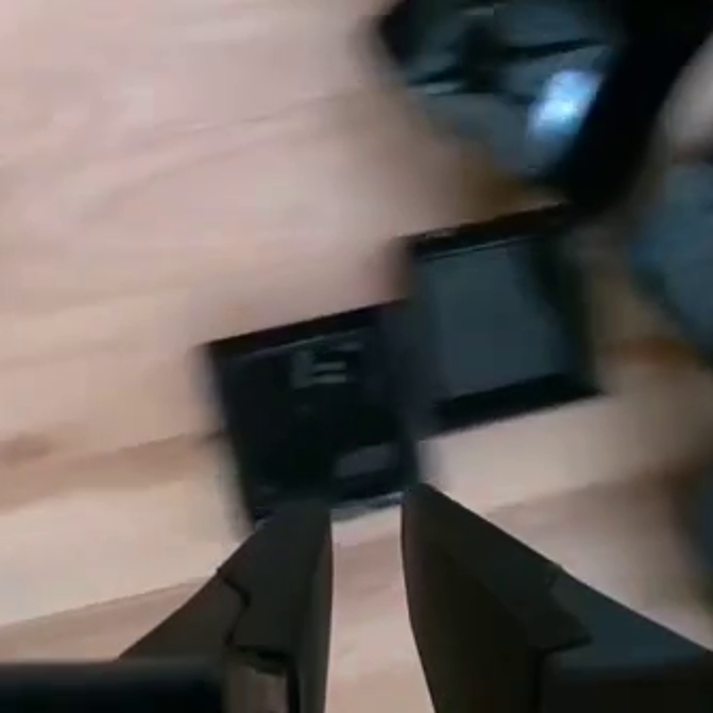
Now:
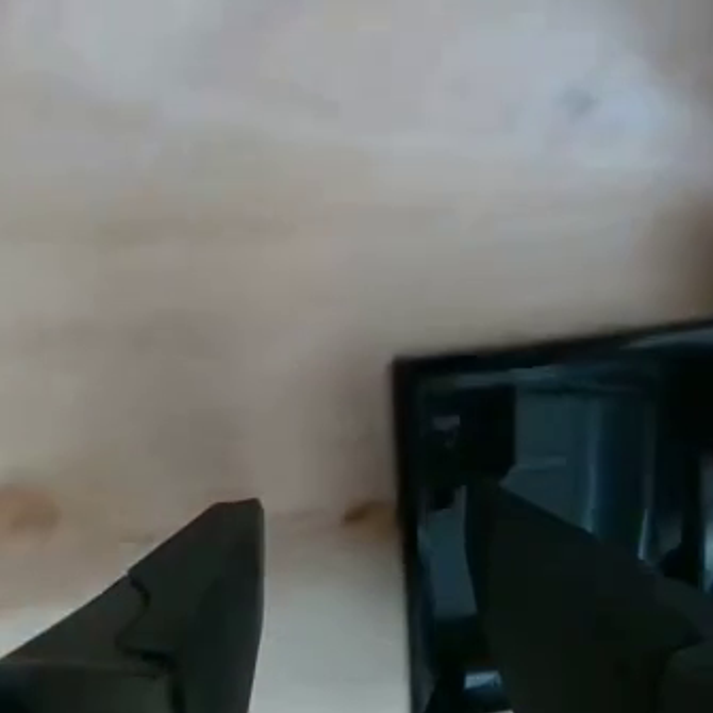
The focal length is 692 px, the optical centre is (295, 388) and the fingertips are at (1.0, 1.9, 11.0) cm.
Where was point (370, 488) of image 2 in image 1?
[207, 420]
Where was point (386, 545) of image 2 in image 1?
[221, 455]
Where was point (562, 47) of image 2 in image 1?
[285, 184]
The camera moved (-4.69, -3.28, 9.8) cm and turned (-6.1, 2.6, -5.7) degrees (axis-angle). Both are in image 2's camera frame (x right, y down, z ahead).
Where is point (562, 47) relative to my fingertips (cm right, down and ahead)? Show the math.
Same point in image 1: (285, 184)
Lens distortion: small
With the camera's turn undone = (285, 184) rotated by (6.1, -2.6, 5.7) degrees = (277, 99)
Parallax in x = 277 - 562 = -285 px
Pixels from centre = 277 - 295 = -18 px
Depth = (focal length * move right - pixels from centre * move ahead) / parallax = (692 * (-4.69) - (-18) * 9.8) / (-285) = (-3245.48 - (-176.4)) / (-285) = -3069.08 / (-285) = 10.8 cm
Right of the camera = (x - centre x) * depth / focal length = (562 - 295) * 10.8 / 692 = 4.2 cm
Down from the camera = (y - centre y) * depth / focal length = (47 - 388) * 10.8 / 692 = -5.3 cm
From the fingertips = (right, down, depth) - fingertips = (4.2, -5.3, 10.8) - (1.0, 1.9, 11.0) = (3.2, -7.2, -0.2) cm
Between the fingers? no
